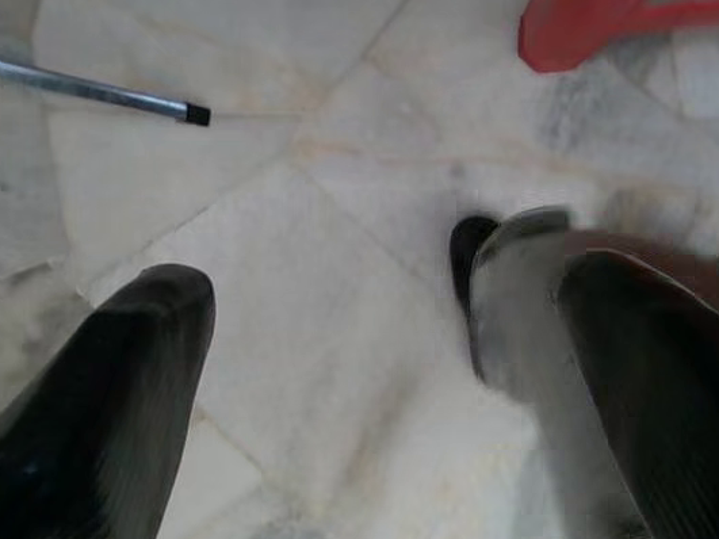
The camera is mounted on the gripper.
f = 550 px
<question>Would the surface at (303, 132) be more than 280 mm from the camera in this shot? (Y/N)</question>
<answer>Y.</answer>
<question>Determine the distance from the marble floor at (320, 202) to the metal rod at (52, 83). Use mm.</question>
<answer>296 mm.</answer>
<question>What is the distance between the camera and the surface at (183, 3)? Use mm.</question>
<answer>634 mm.</answer>
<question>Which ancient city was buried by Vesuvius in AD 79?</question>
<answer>Pompeii</answer>
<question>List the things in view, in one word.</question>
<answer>Floor</answer>
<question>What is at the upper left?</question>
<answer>It is a thin metallic rod or leg with a black tip.</answer>
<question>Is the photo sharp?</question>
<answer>No, the photo is somewhat blurry, especially on the right side.</answer>
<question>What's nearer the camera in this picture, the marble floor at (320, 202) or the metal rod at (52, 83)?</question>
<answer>The metal rod.</answer>
